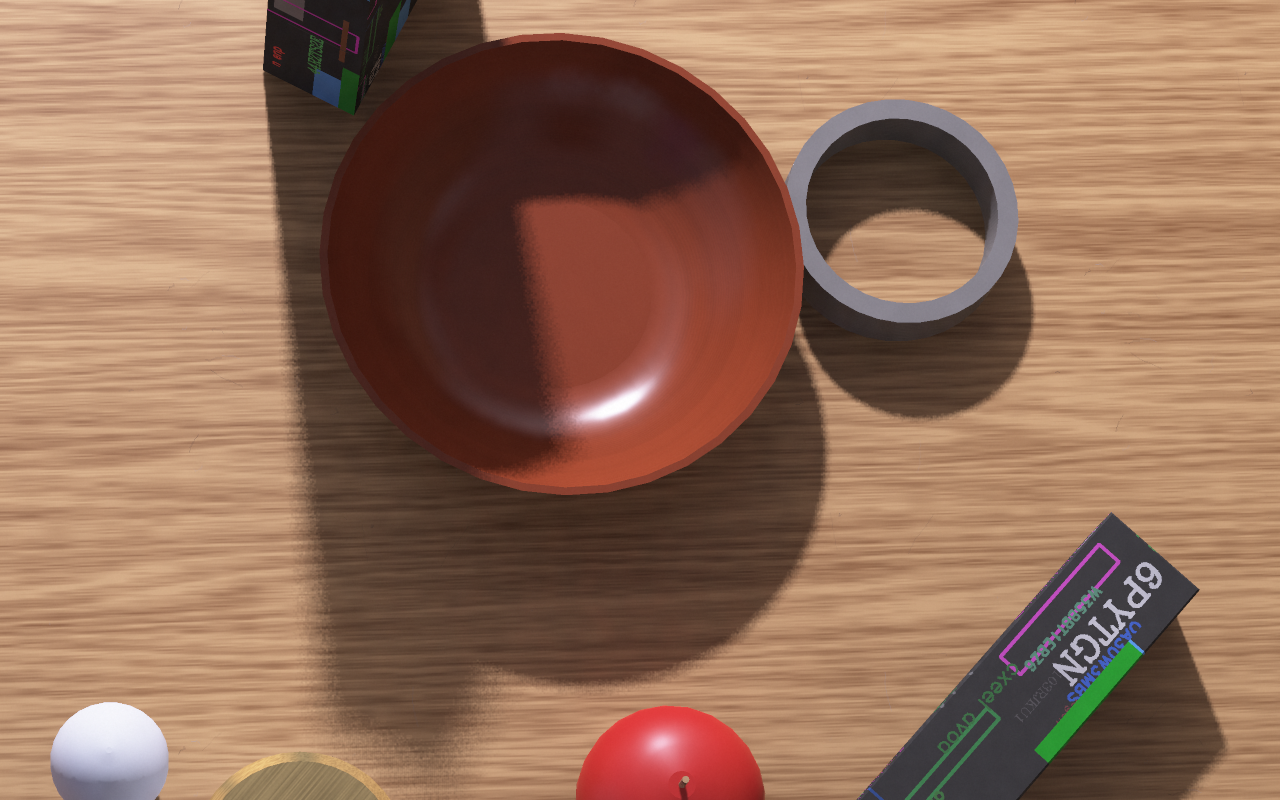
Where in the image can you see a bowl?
[561, 263]

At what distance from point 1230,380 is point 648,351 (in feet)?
0.762

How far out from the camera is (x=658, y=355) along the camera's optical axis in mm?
1440

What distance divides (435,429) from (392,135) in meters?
0.116

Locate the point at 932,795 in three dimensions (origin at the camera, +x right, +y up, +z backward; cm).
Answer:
(10.8, -14.5, -137.1)

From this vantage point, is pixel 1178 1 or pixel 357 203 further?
pixel 1178 1

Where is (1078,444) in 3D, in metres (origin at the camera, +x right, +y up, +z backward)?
(0.171, -0.017, -1.456)

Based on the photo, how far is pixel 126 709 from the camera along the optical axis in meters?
1.347

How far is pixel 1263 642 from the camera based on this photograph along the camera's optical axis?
4.734 ft

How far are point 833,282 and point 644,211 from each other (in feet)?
0.264

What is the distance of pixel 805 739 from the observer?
4.625ft

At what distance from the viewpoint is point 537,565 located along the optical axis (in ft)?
4.645

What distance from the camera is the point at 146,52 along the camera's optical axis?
4.773 ft

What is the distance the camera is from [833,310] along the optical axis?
1.447m

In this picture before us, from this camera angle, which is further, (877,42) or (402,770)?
(877,42)

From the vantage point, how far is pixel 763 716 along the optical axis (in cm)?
141.0

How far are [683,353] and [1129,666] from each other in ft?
0.684
